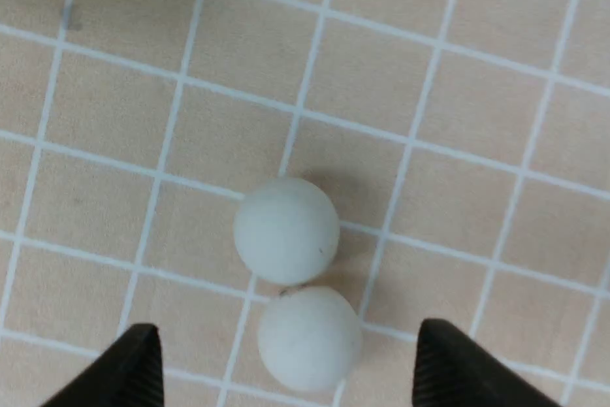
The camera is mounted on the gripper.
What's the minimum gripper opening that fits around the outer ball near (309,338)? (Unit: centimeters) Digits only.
3.8
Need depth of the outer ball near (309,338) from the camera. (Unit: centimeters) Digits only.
20.8
